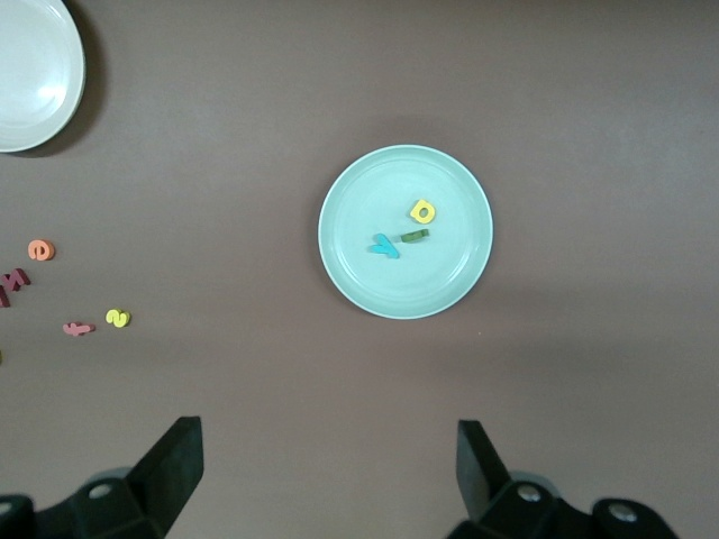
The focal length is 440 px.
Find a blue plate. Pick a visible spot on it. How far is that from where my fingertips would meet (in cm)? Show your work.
Where the fingertips would meet: at (333, 429), depth ≈ 16.4 cm
Blue plate: at (371, 201), depth ≈ 50.5 cm
Ahead = object depth - fingertip depth = 50.5 - 16.4 = 34.1 cm
Right of the fingertips ≈ 2.1 cm
Down from the fingertips ≈ -14.1 cm
Distance = sqrt(ahead^2 + right^2 + down^2) = sqrt(34.1^2 + 2.1^2 + (-14.1)^2) = 37.0 cm
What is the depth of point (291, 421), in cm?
56.4
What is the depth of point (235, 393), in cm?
55.7
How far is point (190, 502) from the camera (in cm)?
58.6
